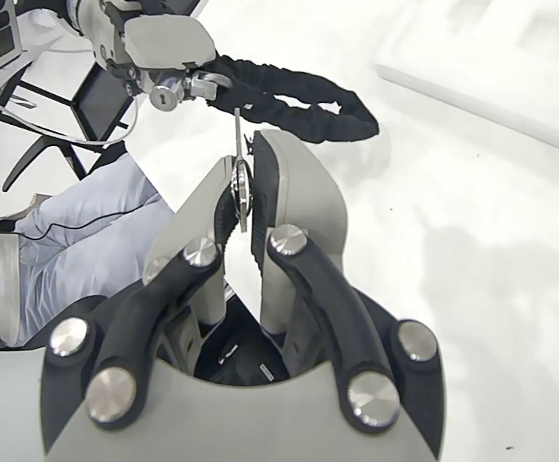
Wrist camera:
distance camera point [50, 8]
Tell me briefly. Looks like 24.5cm.
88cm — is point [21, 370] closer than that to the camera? yes
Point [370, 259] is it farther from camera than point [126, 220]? no
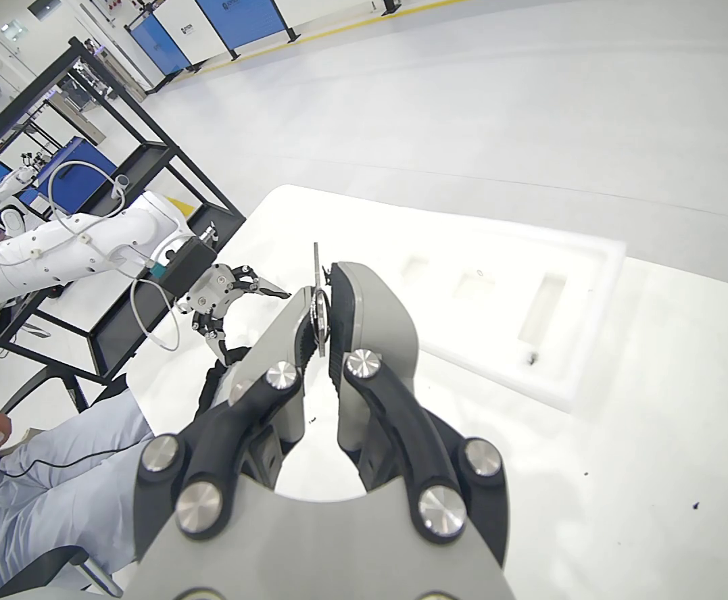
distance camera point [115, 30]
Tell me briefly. Looks like 387.5cm.
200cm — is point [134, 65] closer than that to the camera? no
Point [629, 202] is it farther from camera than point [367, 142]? no
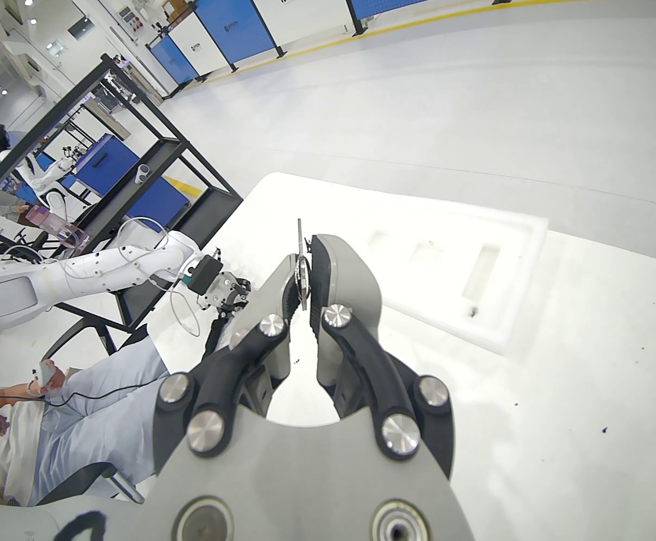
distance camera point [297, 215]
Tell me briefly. Looks like 65.1cm.
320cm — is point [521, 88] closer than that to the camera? yes
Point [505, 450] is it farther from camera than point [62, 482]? no
